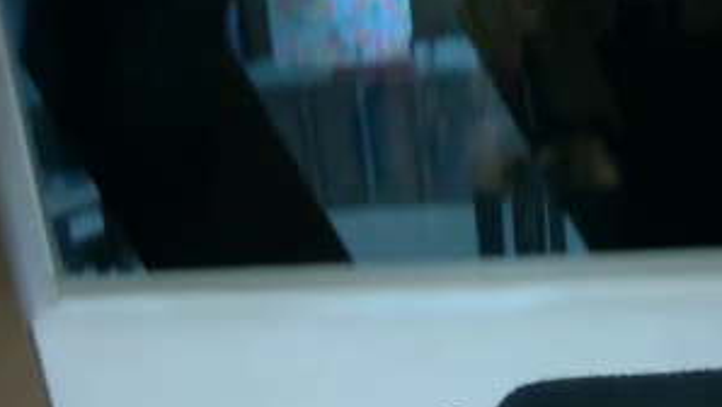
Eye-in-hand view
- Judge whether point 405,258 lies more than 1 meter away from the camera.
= No
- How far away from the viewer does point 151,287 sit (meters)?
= 0.781
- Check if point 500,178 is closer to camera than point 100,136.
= Yes
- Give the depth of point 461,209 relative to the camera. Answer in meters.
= 0.685
